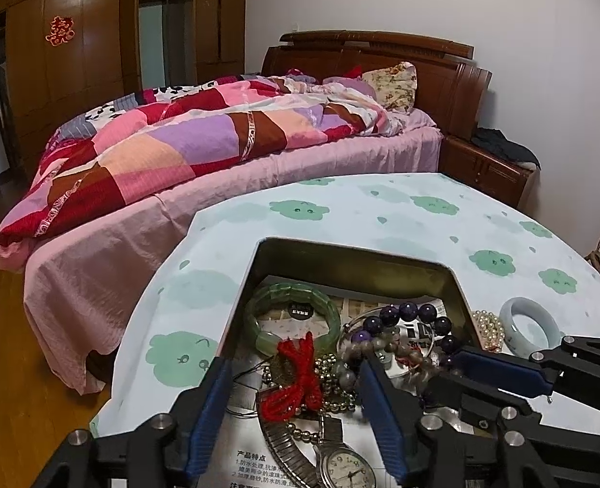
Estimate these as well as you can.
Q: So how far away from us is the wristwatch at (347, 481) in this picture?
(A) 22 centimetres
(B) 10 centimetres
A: (B) 10 centimetres
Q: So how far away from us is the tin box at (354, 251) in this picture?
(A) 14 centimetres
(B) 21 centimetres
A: (B) 21 centimetres
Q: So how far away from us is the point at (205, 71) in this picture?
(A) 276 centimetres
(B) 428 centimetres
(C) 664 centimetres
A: (A) 276 centimetres
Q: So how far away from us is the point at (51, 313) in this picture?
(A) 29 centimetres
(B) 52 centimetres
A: (B) 52 centimetres
